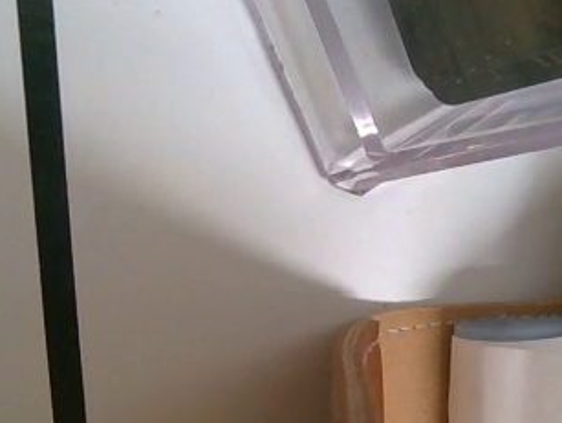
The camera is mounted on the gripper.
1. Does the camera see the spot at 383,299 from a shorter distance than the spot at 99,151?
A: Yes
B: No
B: No
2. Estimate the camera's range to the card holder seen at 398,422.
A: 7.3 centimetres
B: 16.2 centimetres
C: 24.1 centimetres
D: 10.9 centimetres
D: 10.9 centimetres
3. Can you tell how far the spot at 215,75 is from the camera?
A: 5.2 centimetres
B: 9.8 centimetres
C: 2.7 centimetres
B: 9.8 centimetres
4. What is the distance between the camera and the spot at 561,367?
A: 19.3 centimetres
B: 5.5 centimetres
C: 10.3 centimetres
C: 10.3 centimetres
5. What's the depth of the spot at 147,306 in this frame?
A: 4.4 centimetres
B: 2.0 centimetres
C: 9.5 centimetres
C: 9.5 centimetres
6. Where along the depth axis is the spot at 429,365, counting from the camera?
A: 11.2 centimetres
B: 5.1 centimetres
A: 11.2 centimetres
